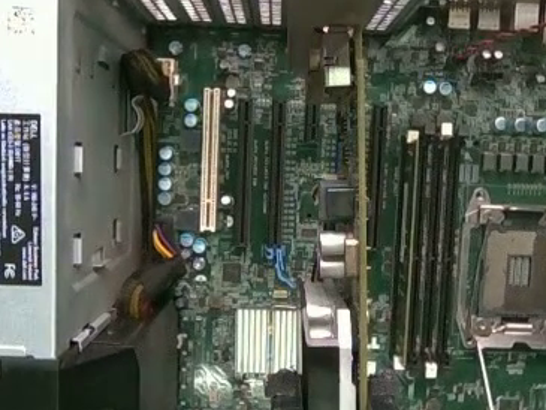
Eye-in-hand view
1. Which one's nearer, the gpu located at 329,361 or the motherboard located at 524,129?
gpu
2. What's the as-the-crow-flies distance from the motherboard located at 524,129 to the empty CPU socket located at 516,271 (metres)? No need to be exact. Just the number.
0.09
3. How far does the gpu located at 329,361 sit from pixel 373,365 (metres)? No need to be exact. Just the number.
0.26
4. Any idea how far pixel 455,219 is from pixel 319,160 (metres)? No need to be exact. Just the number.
0.09
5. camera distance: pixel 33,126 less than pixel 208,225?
Yes
